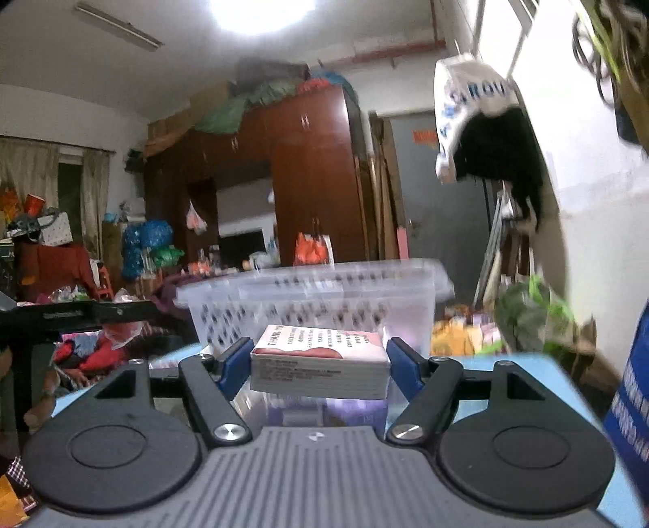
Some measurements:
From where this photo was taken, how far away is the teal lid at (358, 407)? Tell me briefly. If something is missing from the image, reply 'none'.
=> none
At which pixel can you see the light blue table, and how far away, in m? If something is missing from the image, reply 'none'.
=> (549, 371), 0.27 meters
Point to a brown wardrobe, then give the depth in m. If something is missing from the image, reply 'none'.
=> (308, 179), 2.55 meters
